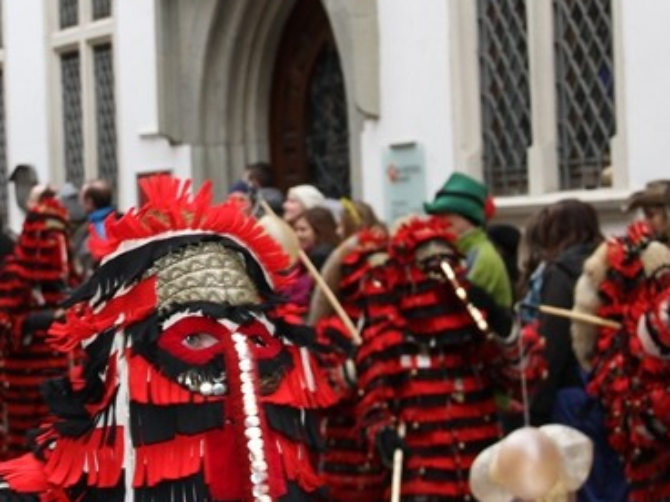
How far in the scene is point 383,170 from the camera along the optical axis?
513 inches

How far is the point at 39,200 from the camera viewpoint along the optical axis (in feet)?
36.8

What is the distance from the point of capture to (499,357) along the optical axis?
7285mm

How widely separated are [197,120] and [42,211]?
4.43m

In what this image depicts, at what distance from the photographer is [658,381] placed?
6379mm

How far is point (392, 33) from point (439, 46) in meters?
0.61

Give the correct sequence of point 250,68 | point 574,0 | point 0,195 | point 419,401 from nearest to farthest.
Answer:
point 419,401 < point 574,0 < point 250,68 < point 0,195

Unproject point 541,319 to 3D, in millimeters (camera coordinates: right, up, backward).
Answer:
(964, -317, -8909)

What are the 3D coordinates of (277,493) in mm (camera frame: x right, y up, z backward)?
(-91, -384, -3006)

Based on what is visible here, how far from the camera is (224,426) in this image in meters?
3.05

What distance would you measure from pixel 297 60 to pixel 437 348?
8204mm

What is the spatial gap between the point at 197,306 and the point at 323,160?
1191cm

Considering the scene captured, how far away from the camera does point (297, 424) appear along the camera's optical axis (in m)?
3.12

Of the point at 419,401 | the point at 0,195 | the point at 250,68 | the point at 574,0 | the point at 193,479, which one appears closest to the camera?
the point at 193,479

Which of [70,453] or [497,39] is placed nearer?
[70,453]

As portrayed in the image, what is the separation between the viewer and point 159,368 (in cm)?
306

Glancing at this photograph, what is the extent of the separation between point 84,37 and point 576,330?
32.6 feet

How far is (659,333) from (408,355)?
1350mm

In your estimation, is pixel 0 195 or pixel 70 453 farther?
pixel 0 195

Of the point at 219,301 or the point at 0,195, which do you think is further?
the point at 0,195

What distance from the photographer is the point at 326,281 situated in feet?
28.5

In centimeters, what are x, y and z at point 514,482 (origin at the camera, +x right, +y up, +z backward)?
(59, -76, -629)

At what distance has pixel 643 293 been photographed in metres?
6.84
